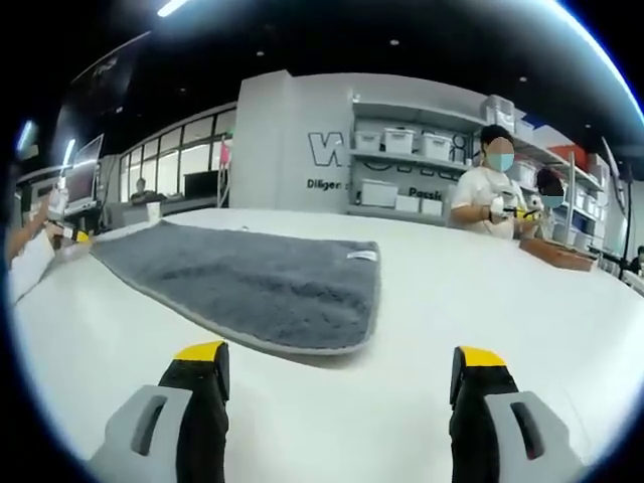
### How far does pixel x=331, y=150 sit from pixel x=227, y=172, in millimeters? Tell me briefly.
The straight-line distance between pixel x=227, y=172 and pixel x=331, y=150 is 1424 millimeters.

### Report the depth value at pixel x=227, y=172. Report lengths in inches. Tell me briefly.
From the lens, pixel x=227, y=172 is about 98.5 inches away.

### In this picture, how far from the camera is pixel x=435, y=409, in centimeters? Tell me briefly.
Pixel x=435, y=409 appears at a camera distance of 10.0 centimeters.

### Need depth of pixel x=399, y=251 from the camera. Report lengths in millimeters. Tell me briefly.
Pixel x=399, y=251 sits 471 millimeters from the camera.

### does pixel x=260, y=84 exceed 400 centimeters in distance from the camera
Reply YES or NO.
NO

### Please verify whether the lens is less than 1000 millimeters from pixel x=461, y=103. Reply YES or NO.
NO

